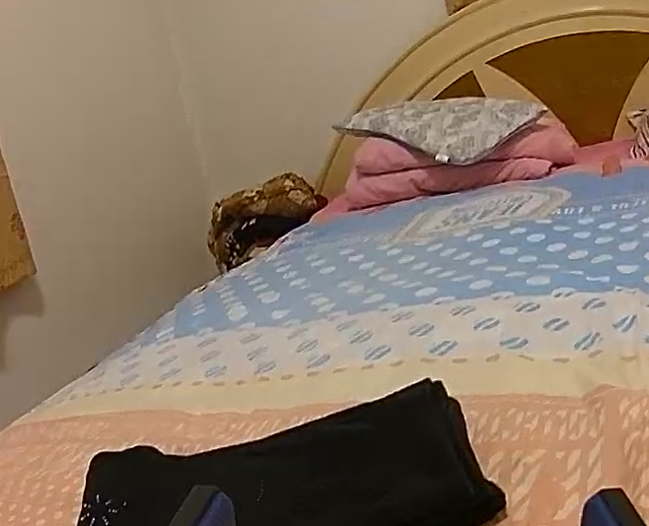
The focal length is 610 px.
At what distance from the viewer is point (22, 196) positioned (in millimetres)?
1633

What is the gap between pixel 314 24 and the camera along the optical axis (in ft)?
6.771

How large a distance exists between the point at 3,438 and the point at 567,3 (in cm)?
179.0

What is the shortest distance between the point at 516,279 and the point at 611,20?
129.4 cm

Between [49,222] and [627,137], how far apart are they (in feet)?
5.755

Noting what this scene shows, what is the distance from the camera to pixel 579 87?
5.515 ft

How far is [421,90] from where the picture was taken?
1.914 metres

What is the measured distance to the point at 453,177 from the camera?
1.441m

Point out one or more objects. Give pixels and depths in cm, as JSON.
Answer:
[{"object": "pants", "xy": [326, 494], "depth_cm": 37.0}]

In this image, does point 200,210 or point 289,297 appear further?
point 200,210

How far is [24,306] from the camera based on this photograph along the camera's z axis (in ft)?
5.216

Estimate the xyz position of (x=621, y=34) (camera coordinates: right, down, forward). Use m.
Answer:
(0.858, -0.712, 1.577)

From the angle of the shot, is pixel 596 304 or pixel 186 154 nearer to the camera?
pixel 596 304

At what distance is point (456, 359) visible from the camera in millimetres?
558

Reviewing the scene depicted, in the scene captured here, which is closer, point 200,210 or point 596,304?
point 596,304

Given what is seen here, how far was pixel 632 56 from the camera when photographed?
1.580m

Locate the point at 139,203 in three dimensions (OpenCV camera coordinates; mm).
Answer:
(-651, -218, 2070)

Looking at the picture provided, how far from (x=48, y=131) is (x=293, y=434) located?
5.416 ft
